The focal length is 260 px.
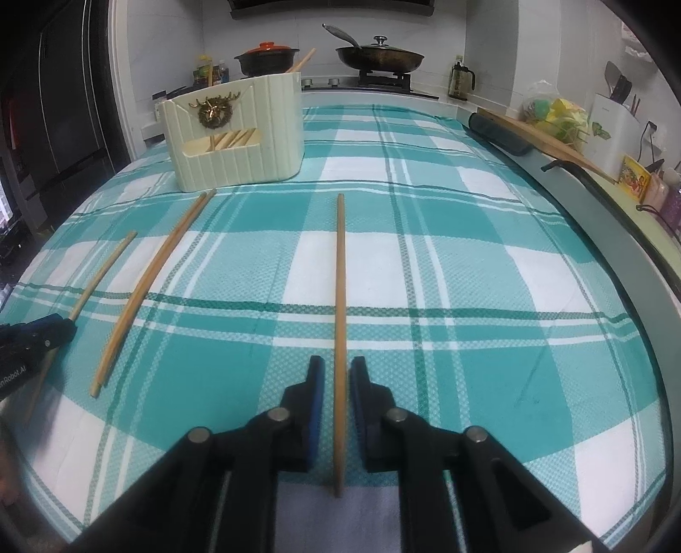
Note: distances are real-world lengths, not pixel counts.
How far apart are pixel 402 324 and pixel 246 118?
0.240 m

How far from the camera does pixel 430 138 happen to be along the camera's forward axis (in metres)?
0.411

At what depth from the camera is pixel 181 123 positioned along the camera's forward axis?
0.198 metres

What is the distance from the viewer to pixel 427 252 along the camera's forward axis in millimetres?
185

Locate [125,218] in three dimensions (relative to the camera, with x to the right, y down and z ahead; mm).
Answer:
(-267, -96, 243)

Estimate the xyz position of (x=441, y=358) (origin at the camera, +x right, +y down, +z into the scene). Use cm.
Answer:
(5.7, 3.4, 12.9)

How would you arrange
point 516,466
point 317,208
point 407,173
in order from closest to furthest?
point 516,466 < point 317,208 < point 407,173

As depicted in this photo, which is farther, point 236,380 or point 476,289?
point 476,289

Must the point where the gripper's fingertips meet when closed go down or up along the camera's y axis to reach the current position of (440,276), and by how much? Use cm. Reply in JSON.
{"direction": "up", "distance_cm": 4.9}

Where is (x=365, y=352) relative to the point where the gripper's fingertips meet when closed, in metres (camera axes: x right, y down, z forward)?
(0.014, -0.006, 0.004)

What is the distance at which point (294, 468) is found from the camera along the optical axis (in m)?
0.064

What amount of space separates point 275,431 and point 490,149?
586 mm

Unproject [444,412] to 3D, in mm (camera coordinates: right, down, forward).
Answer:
(52, 57, 109)

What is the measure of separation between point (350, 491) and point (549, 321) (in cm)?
16.8

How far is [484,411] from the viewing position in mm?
107

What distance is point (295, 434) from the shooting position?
72 millimetres

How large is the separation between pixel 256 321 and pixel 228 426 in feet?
0.204

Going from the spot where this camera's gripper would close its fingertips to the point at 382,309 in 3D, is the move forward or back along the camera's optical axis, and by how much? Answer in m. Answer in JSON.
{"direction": "forward", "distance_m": 0.023}

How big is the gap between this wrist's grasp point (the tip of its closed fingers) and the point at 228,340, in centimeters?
6.3

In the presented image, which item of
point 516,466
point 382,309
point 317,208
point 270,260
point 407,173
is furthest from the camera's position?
point 407,173

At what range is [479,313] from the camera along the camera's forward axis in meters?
0.148

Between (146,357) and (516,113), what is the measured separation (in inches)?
41.21

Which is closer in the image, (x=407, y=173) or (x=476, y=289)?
(x=476, y=289)

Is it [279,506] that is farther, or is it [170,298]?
[170,298]

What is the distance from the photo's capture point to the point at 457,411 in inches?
4.28

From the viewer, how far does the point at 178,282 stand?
6.53 inches

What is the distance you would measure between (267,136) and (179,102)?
10.9 cm
